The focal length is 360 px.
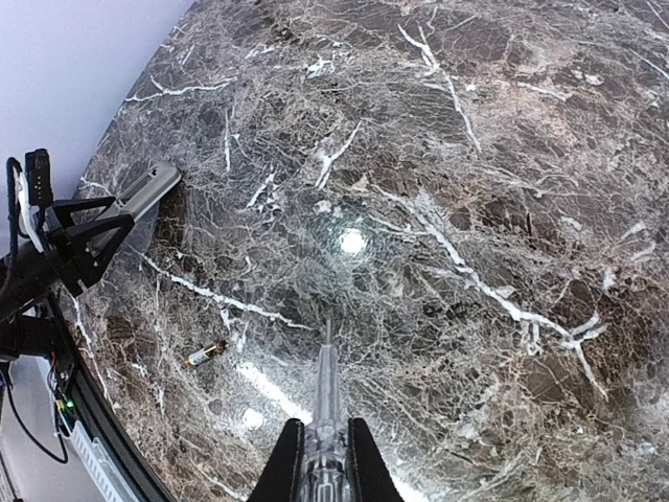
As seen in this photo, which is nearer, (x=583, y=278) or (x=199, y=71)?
(x=583, y=278)

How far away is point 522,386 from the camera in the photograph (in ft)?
0.644

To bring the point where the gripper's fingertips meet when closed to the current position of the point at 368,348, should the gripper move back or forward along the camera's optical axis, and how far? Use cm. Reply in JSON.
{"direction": "forward", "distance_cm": 15.5}

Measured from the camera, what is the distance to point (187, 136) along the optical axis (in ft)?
1.327

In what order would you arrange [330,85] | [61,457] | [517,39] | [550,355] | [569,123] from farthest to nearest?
[61,457], [330,85], [517,39], [569,123], [550,355]

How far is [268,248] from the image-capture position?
12.10 inches

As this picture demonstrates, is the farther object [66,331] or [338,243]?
[66,331]

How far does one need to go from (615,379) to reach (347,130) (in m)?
0.285

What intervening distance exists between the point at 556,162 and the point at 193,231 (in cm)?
33.6

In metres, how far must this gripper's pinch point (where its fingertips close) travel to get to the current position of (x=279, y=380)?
0.189

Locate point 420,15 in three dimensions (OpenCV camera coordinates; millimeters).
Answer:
(97, -239, 299)

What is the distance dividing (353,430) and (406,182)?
0.215 metres

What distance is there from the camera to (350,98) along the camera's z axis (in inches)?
12.16

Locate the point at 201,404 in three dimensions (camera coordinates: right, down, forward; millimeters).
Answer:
(-115, 141, 300)

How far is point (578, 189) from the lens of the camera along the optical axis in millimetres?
207

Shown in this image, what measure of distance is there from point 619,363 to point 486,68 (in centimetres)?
25.0

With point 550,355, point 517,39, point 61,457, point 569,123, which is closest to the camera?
point 550,355

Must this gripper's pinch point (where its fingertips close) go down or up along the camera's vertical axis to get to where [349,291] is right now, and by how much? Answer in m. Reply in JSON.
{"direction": "up", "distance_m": 0.023}

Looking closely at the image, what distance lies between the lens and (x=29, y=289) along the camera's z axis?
27.8 cm

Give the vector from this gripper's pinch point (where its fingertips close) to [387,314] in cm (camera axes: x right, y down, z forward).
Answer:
(4.4, -0.8, 15.5)

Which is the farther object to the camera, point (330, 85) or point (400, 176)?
point (330, 85)

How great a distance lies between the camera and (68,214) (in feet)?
1.090

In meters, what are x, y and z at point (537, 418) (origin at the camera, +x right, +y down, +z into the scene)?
(0.137, 0.107, 0.186)

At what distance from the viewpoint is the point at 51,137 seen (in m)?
0.479

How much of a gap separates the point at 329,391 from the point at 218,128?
1.167ft

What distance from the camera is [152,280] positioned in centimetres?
36.8

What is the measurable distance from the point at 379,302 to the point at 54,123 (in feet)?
2.017
